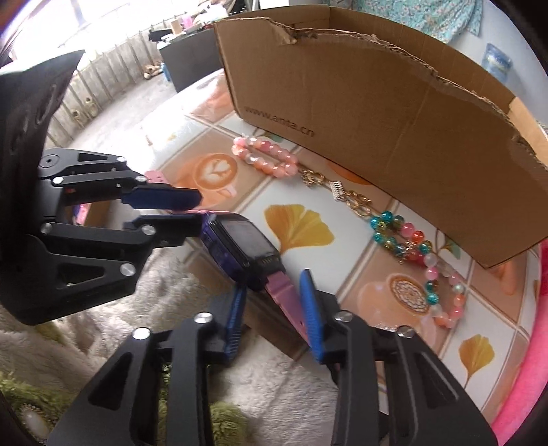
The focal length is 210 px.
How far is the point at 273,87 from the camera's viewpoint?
0.148 meters

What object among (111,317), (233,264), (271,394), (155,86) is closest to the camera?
(233,264)

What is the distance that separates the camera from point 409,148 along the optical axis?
0.113 metres

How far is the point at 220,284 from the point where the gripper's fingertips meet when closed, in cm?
4.0

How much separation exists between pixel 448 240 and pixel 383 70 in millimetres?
148

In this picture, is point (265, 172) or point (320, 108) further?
point (265, 172)

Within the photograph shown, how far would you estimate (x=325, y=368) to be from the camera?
0.368 feet

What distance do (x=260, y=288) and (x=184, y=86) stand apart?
5.251 feet

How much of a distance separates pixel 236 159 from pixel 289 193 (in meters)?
0.063

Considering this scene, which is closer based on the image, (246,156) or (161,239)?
(161,239)

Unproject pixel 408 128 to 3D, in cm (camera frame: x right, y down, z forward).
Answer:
(8.6, -6.2, 10.2)

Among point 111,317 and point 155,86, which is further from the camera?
point 155,86

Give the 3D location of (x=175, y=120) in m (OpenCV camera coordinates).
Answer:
(-0.125, -0.139, 0.231)

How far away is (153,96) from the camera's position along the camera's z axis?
1.264 m

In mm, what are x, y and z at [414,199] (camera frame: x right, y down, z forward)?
(116, -22, 144)

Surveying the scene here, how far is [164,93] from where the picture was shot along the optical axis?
125.4cm

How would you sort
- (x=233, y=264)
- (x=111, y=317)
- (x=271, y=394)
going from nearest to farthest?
(x=233, y=264) → (x=271, y=394) → (x=111, y=317)

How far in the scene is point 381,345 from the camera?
65 millimetres

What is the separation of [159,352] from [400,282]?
6.05 inches

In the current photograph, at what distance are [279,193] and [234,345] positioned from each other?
0.409 feet

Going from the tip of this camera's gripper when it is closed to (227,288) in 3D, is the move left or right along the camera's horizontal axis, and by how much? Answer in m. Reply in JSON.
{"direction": "left", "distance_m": 0.032}

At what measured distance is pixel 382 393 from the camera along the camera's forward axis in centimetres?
9.7

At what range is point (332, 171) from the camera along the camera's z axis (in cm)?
17.6

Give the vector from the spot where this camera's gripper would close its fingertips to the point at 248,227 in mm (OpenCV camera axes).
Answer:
(-16, -36, 1)

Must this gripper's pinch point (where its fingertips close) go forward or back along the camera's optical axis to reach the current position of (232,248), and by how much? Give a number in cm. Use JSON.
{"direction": "back", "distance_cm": 2.1}

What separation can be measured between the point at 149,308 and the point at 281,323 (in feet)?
0.406

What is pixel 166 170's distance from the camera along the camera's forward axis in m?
0.193
